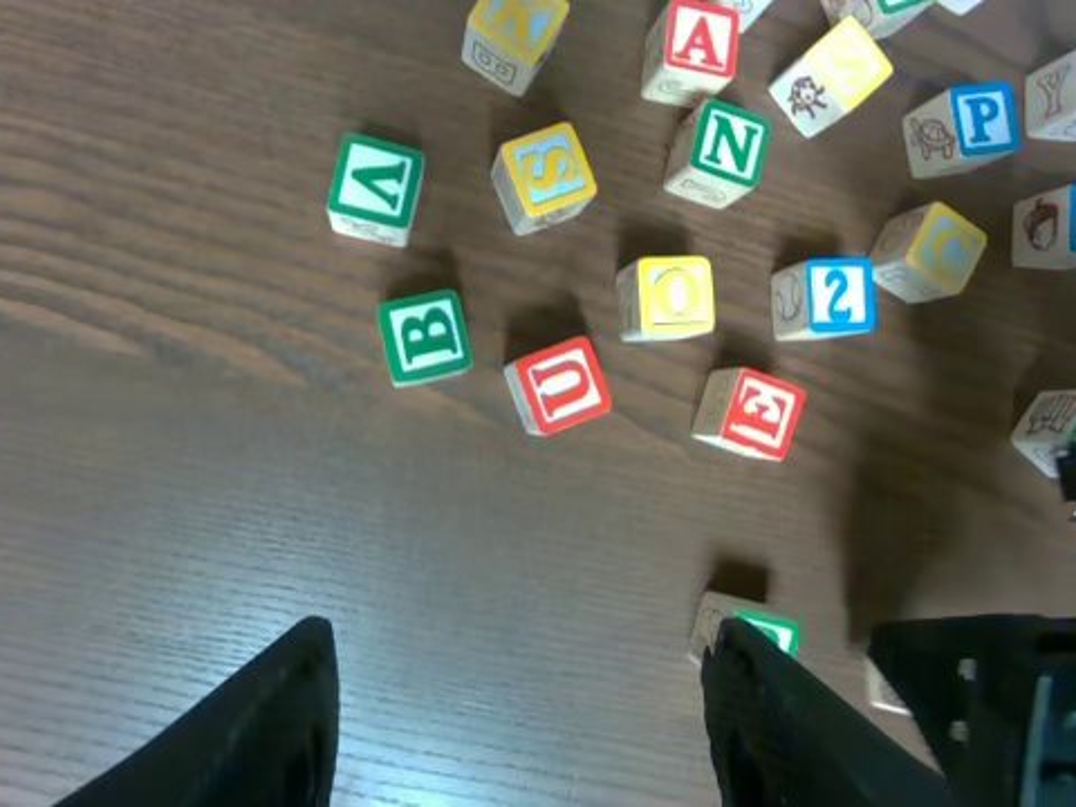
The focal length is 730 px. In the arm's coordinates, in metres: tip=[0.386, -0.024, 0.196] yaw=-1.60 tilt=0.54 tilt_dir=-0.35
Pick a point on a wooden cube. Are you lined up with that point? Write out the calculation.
Wooden cube: at (373, 193)
Spot straight below the gripper: (421, 512)
Error right in the picture ≈ -0.021 m
Error up in the picture ≈ 0.117 m
Picture right, in the arm's axes = (cos(yaw), sin(yaw)) = (cos(-1.60), sin(-1.60)) = (-0.029, -1.000)
Picture up, in the arm's axes = (-sin(yaw), cos(yaw)) = (1.000, -0.029)
Move = error right × picture right + error up × picture up = -0.021 × (-0.029, -1.000) + 0.117 × (1.000, -0.029) = (0.118, 0.018) m
Goal = tip + move = (0.386, -0.024) + (0.118, 0.018) = (0.504, -0.006) m
Distance to move = √(0.118² + 0.018²) = 0.119 m
Lined up (within 0.02 m)? 0.119 ≥ 0.02, so no
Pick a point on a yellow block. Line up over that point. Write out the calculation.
Yellow block: at (852, 68)
Spot straight below the gripper: (421, 512)
Error right in the picture ≈ 0.170 m
Error up in the picture ≈ 0.182 m
Picture right, in the arm's axes = (cos(yaw), sin(yaw)) = (cos(-1.60), sin(-1.60)) = (-0.029, -1.000)
Picture up, in the arm's axes = (-sin(yaw), cos(yaw)) = (1.000, -0.029)
Move = error right × picture right + error up × picture up = 0.170 × (-0.029, -1.000) + 0.182 × (1.000, -0.029) = (0.177, -0.175) m
Goal = tip + move = (0.386, -0.024) + (0.177, -0.175) = (0.563, -0.199) m
Distance to move = √(0.177² + (-0.175)²) = 0.249 m
Lined up before moving (within 0.02 m)? 0.249 ≥ 0.02, so no
